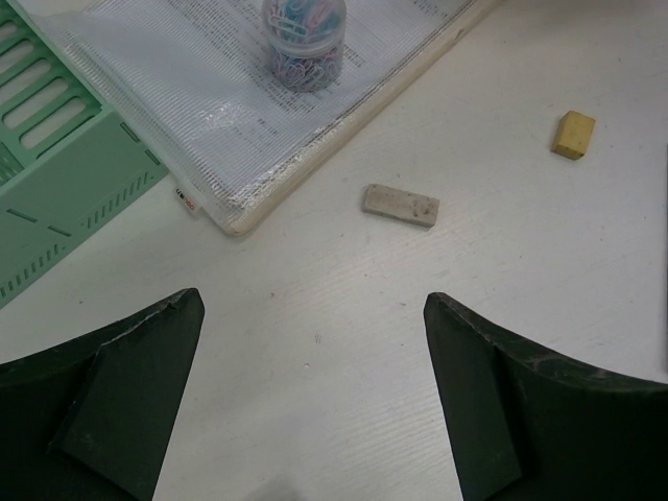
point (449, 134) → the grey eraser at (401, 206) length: 78 mm
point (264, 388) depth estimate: 283 mm
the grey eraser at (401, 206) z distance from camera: 302 mm
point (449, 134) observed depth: 325 mm
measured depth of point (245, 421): 279 mm
